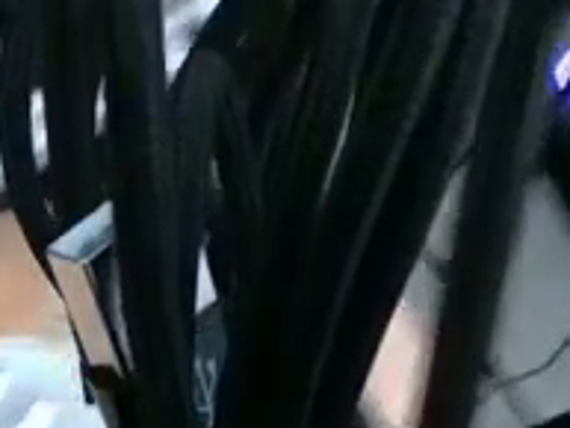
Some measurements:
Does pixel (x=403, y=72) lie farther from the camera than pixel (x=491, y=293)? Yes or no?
No
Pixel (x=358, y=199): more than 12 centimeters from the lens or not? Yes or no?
No
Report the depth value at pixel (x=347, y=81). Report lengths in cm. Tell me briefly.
Approximately 9.1 centimeters.
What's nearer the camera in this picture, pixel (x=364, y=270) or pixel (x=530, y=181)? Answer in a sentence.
Pixel (x=364, y=270) is closest.
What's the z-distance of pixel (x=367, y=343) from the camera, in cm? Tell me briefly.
Approximately 8.8 centimeters.
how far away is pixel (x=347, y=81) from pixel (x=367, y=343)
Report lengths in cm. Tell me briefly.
approx 2.4 centimeters
